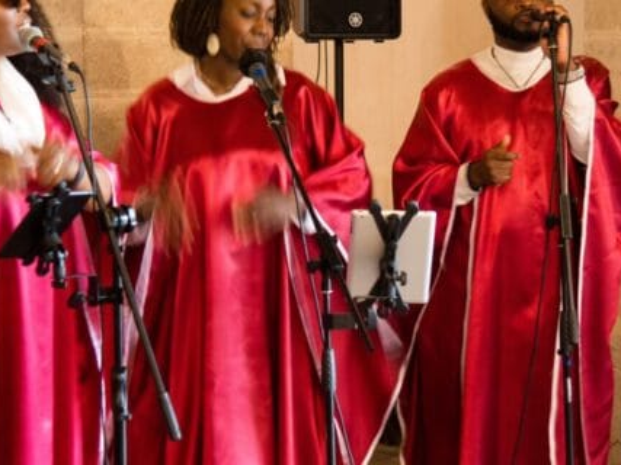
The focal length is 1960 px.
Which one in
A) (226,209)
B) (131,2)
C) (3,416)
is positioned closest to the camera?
(3,416)

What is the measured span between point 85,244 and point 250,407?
883 mm

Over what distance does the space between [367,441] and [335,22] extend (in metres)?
1.26

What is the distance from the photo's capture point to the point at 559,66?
207 inches

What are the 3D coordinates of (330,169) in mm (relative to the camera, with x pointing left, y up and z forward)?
(-54, 167, 5160)

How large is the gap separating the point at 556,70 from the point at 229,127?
0.90m

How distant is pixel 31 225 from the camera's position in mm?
3828

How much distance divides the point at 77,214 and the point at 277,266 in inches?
46.9

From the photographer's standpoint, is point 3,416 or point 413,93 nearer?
point 3,416

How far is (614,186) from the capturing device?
542cm

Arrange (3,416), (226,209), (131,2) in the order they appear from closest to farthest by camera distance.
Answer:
(3,416)
(226,209)
(131,2)

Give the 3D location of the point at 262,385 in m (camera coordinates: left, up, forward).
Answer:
(0.13, -0.41, 5.19)

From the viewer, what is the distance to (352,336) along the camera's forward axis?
17.6 feet

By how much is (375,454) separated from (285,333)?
6.25 feet

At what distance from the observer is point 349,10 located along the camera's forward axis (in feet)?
19.1

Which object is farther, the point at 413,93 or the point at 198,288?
the point at 413,93

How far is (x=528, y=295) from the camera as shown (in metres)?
5.40

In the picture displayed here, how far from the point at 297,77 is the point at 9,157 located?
5.04 ft

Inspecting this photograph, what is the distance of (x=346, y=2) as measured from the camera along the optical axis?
229 inches

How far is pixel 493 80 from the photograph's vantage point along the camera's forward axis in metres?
5.44

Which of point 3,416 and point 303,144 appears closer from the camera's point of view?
point 3,416

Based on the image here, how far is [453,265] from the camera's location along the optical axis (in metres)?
5.49

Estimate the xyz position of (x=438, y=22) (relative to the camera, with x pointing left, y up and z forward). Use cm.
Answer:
(-46, 75, 702)
